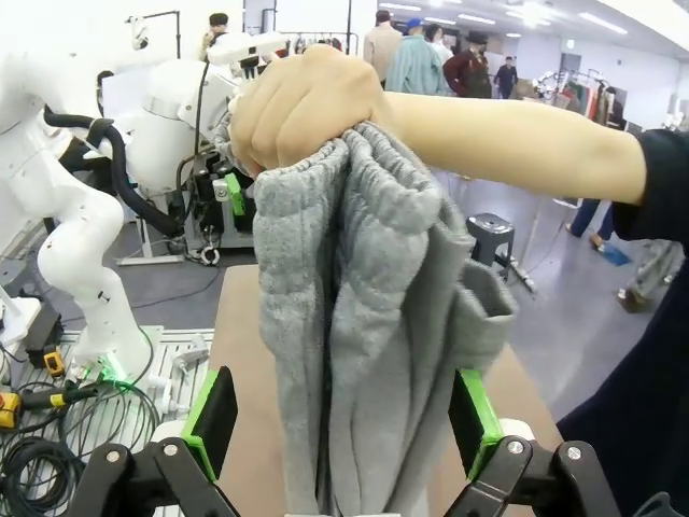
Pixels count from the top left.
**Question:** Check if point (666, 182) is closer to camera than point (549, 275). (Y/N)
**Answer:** Y.

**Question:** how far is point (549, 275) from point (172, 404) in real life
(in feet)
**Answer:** Just about 8.7 feet.

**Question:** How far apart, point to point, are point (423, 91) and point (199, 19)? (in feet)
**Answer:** It comes to 7.8 feet.

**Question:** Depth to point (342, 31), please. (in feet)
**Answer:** 12.3 feet or so.

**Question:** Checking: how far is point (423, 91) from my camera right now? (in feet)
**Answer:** It's about 11.8 feet away.

